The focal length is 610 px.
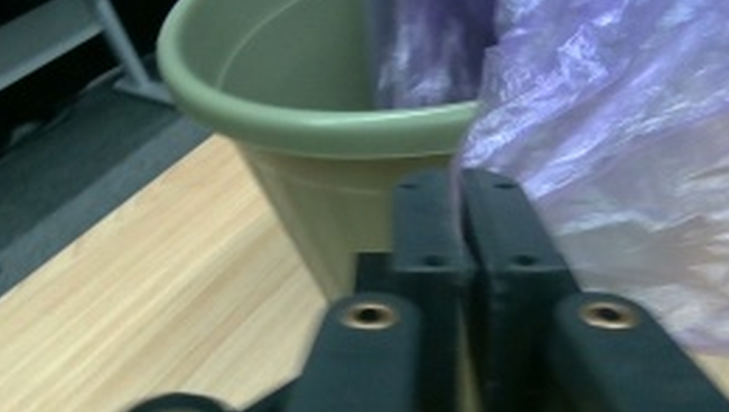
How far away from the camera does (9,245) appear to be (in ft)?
5.397

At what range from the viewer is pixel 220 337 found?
1.231ft

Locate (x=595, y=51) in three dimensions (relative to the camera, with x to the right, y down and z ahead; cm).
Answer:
(4.6, -3.1, 11.9)

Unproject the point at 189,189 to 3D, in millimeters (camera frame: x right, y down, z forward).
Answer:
(-142, -13, 506)

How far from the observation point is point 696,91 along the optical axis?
11.3 centimetres

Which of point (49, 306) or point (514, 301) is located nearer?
point (514, 301)

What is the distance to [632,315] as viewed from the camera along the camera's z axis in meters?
0.069

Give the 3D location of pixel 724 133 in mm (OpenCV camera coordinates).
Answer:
(67, -14, 108)

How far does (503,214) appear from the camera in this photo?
89 millimetres

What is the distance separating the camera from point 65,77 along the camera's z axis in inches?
85.06

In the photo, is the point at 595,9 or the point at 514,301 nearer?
the point at 514,301

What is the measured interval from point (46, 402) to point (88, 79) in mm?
2095

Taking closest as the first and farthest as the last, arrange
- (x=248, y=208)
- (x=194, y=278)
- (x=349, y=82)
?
(x=349, y=82) < (x=194, y=278) < (x=248, y=208)

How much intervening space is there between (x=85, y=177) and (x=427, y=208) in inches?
74.97

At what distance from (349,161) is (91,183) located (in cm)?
180.1

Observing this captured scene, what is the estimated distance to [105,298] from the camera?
16.78 inches

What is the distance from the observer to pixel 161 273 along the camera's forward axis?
0.432 meters

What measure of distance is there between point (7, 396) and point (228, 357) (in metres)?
0.141

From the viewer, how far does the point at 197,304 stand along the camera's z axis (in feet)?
1.318

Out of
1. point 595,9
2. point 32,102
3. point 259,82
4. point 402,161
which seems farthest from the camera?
point 32,102

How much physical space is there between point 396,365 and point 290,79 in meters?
0.260

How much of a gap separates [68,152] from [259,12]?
6.131 ft
